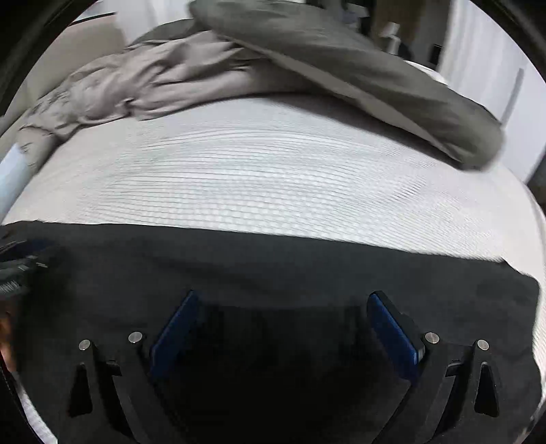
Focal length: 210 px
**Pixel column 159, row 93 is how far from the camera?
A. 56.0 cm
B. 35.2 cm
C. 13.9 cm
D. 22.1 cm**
B

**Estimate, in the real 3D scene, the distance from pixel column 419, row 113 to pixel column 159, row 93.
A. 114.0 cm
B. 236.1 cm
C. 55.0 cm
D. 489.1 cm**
C

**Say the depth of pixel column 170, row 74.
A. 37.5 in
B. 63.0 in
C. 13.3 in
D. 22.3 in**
C

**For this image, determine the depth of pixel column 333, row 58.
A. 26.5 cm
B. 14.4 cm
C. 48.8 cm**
A

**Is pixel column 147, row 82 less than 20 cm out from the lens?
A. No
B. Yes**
A

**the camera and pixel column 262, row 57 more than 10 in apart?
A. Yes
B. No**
A

